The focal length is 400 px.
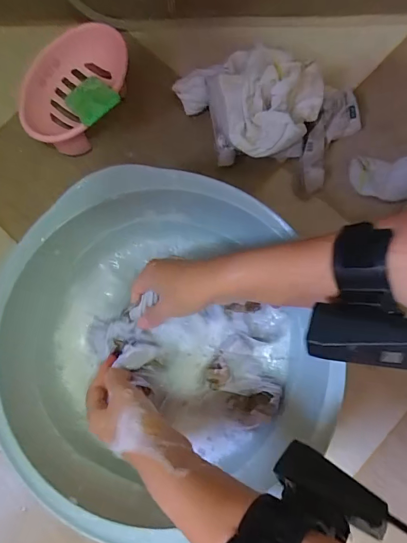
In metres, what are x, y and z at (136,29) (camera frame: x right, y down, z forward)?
(-0.091, -0.328, 0.542)

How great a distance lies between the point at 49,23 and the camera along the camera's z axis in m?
0.550

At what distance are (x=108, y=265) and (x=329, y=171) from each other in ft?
0.969

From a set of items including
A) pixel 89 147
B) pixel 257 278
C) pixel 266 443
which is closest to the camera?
pixel 257 278

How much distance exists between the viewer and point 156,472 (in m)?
0.280

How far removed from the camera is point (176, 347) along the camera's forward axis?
42.2cm

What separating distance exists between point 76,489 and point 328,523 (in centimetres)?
21.7

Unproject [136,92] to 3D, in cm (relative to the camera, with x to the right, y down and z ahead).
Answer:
(-8.8, -23.6, 52.9)

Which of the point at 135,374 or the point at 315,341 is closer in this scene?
the point at 315,341

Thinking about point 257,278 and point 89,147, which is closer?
point 257,278

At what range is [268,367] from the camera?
41.7cm

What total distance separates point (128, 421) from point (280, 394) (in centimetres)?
16.1

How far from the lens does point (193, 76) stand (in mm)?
489

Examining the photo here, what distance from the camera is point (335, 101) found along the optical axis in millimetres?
493

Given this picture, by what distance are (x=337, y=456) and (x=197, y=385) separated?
0.189 m

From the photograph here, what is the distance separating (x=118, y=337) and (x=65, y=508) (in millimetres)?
159

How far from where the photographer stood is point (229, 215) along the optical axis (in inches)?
15.62

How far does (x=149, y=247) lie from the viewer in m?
0.453

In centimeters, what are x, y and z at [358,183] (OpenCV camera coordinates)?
(19.4, -11.0, 49.8)

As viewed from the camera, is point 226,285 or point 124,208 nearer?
point 226,285

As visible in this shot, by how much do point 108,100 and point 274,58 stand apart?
0.626ft

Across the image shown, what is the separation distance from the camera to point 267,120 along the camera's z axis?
0.450m

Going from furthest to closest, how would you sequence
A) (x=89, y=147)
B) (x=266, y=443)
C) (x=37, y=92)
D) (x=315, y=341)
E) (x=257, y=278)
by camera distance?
(x=89, y=147)
(x=37, y=92)
(x=266, y=443)
(x=257, y=278)
(x=315, y=341)
